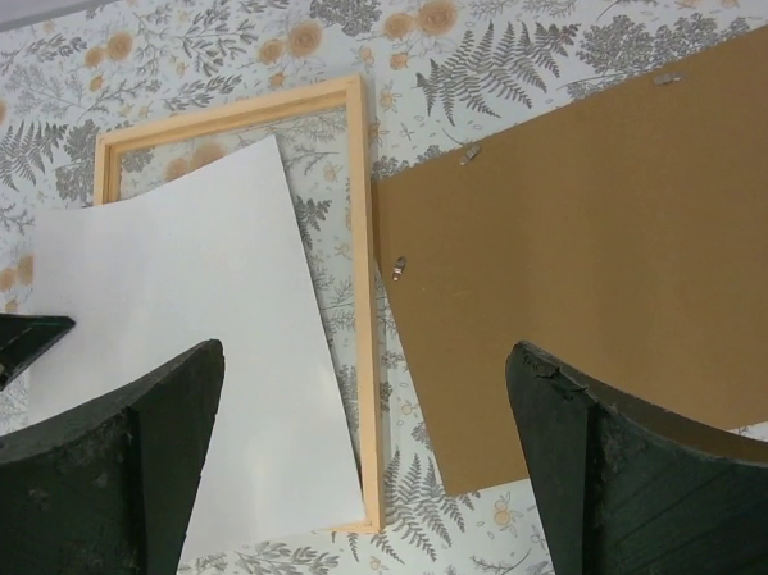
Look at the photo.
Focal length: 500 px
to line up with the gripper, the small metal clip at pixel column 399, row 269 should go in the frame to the left.
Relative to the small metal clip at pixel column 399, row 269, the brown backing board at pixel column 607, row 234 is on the right in the image.
